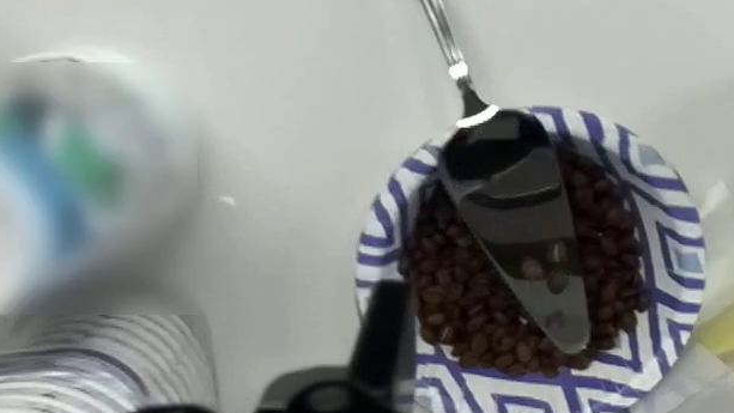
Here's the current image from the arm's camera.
est. distance the metal spoon at (x=505, y=174) to point (x=595, y=55) ... 7.7 cm
the metal spoon at (x=505, y=174) observed depth ... 34.4 cm
point (x=535, y=358) distance from lens ... 38.4 cm
straight-line distance point (x=46, y=32) to point (x=67, y=114) ... 8.8 cm
camera depth of point (x=46, y=32) ... 38.9 cm
d(point (x=432, y=292), point (x=713, y=384)) ... 13.0 cm
point (x=67, y=114) distance from viewpoint ... 31.7 cm
